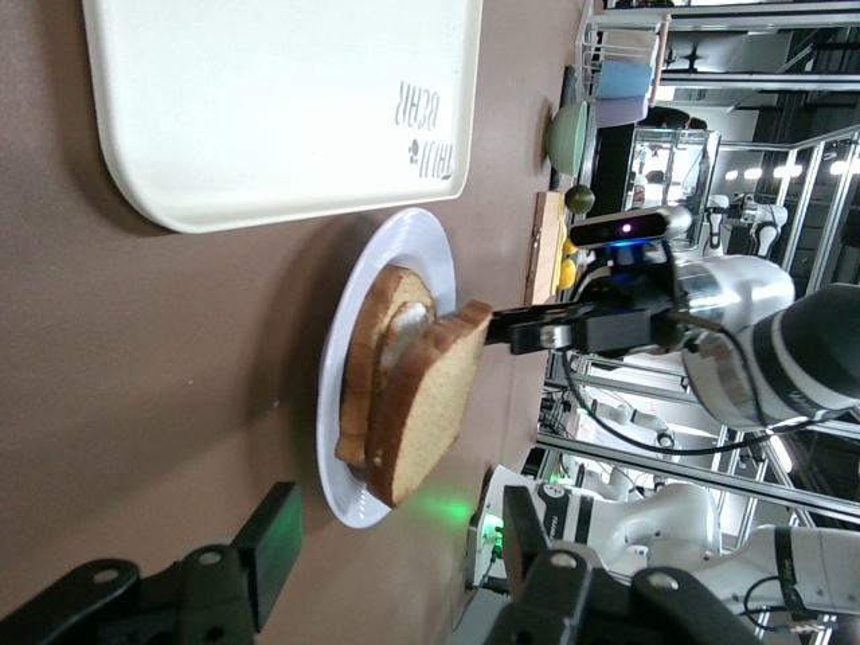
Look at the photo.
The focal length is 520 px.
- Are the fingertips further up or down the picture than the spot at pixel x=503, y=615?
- up
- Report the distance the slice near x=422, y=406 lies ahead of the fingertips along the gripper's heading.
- 0.129 meters
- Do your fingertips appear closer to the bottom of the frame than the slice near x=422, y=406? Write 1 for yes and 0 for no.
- 1
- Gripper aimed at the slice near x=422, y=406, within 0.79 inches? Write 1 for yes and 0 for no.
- 1
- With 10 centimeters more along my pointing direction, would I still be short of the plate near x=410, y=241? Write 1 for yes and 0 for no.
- 1
